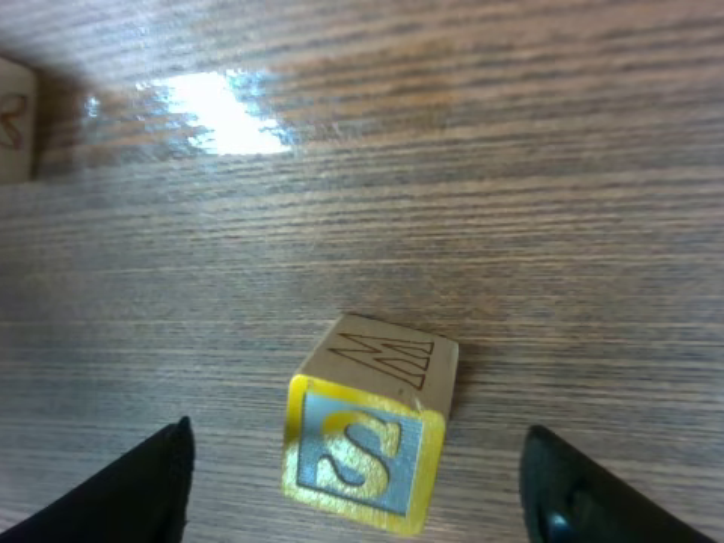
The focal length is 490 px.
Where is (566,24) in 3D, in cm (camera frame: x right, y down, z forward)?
(3.7, -4.5, 8.8)

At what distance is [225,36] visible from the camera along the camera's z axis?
105mm

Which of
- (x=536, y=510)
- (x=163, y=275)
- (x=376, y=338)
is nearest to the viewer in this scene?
(x=536, y=510)

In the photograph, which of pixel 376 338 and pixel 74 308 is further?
pixel 74 308

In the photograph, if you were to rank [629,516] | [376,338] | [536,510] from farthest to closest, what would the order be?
1. [376,338]
2. [536,510]
3. [629,516]

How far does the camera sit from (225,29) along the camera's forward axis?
104 mm

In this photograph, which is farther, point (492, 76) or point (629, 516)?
point (492, 76)

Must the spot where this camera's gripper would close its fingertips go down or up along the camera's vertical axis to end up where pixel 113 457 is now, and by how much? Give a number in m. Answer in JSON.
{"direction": "down", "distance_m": 0.025}

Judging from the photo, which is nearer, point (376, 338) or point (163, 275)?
point (376, 338)

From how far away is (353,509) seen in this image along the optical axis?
95 mm

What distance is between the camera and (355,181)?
0.107 m

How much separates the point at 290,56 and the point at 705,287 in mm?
95

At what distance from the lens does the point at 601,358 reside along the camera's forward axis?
105 mm

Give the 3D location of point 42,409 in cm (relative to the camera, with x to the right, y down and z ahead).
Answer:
(-10.3, 4.5, 15.6)

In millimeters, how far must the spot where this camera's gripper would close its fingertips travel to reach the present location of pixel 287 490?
17

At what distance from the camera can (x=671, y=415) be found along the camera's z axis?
0.342 feet

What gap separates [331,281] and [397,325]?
0.061 feet

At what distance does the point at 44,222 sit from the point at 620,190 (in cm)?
14.2

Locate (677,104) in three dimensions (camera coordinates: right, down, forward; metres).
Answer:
(0.057, -0.030, 0.087)

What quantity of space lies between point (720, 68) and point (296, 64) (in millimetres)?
78

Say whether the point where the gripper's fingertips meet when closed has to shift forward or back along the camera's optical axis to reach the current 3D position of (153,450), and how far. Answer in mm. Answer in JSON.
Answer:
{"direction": "back", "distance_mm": 17}

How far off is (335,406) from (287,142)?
2.27 inches

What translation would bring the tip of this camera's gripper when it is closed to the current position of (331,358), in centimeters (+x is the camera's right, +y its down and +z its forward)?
(-0.5, -1.8, 0.1)

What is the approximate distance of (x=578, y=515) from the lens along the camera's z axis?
0.229 feet

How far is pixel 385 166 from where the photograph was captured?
0.104 meters

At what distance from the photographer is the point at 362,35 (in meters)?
0.097
